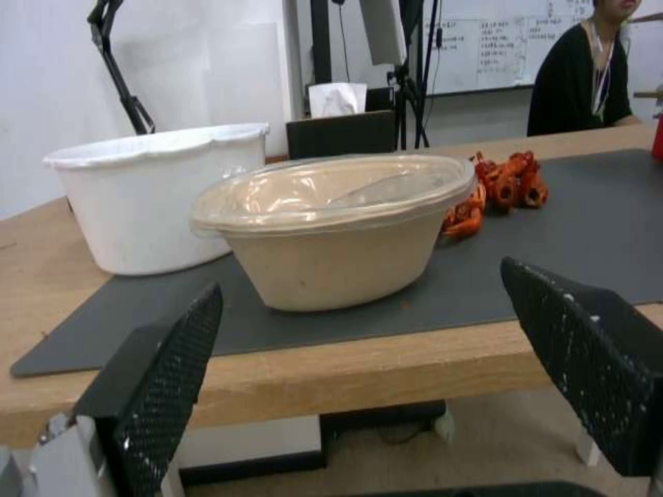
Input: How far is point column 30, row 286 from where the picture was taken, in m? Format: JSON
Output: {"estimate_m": 0.338}
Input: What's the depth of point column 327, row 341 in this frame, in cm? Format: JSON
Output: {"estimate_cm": 21.4}
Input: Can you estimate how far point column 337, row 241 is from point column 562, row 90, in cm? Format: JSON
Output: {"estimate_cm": 194.8}
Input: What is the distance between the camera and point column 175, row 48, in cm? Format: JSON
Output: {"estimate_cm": 73.7}
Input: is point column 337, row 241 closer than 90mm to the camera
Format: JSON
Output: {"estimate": false}
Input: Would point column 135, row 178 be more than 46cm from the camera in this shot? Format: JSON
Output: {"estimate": false}
